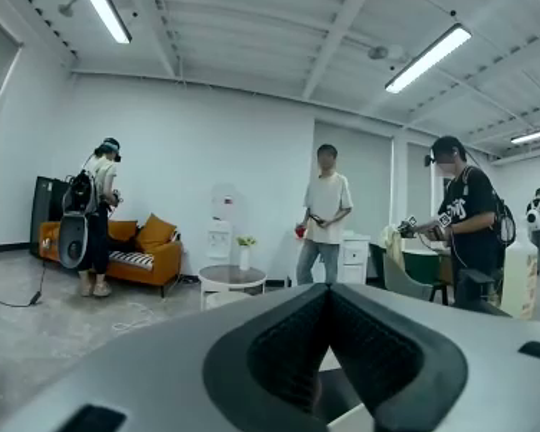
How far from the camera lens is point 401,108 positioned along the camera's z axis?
8.942 ft

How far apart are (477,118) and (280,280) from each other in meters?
4.17

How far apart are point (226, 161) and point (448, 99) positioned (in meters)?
3.17

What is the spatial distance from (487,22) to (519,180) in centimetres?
413.8

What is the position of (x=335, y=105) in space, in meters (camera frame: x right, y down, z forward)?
(0.892, -1.601, 2.756)

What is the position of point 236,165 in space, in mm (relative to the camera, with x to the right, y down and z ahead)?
(-457, -650, 2865)

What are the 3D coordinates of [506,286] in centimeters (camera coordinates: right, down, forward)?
(59.0, 22.5, 35.4)

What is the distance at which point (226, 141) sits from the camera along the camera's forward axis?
284.2cm

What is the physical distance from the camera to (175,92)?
108.38 inches

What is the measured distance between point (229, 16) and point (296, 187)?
7.141 feet

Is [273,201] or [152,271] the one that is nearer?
[152,271]

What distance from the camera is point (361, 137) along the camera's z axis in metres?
3.10

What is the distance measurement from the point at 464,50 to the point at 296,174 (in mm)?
2567

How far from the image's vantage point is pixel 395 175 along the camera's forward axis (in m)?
3.14

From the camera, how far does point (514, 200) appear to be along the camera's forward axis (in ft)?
9.31

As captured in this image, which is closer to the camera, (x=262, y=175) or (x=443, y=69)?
(x=443, y=69)

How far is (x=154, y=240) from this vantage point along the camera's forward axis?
2.64m

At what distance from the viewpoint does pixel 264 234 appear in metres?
2.93

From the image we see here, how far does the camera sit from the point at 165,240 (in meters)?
2.67

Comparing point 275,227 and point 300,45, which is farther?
point 275,227

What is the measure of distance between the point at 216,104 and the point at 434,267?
3.73m
